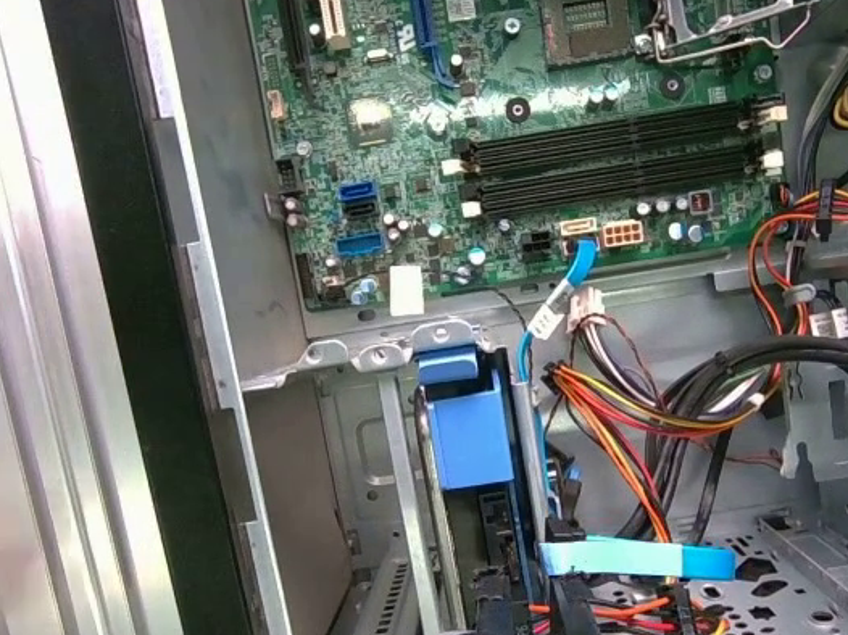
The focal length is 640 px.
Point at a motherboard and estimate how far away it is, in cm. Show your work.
Pixel: (468, 124)
Opposite edges: (273, 145), (776, 145)
Span in the image = 776 − 273 = 503 px
Actual span ≈ 24.6 cm
Distance = focal length × actual span ÷ span in the image = 640 × 24.6 ÷ 503 = 31.3 cm
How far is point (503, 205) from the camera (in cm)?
31.7
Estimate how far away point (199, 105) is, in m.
0.24
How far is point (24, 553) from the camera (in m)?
0.36
